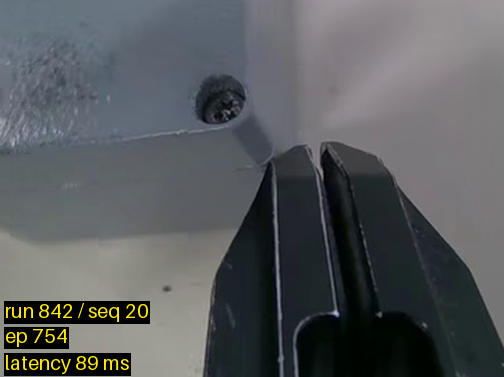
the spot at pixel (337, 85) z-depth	13.6 centimetres
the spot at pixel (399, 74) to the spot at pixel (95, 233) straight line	8.4 centimetres
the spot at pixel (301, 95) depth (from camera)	13.7 centimetres
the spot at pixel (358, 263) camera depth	6.7 centimetres
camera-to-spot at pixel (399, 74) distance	13.3 centimetres
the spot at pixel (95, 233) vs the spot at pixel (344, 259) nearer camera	the spot at pixel (344, 259)
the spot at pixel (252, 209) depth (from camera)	8.5 centimetres
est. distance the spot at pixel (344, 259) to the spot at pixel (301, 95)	7.4 centimetres
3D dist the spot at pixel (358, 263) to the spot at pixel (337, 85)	7.8 centimetres
